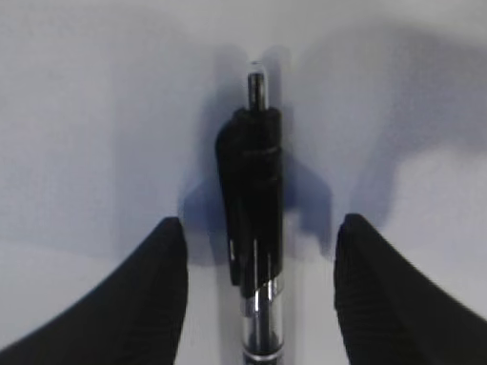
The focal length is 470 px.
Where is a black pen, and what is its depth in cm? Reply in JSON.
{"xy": [249, 152], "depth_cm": 10.7}
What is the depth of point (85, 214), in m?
0.120
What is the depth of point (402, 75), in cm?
11.1
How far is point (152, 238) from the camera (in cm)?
10.2
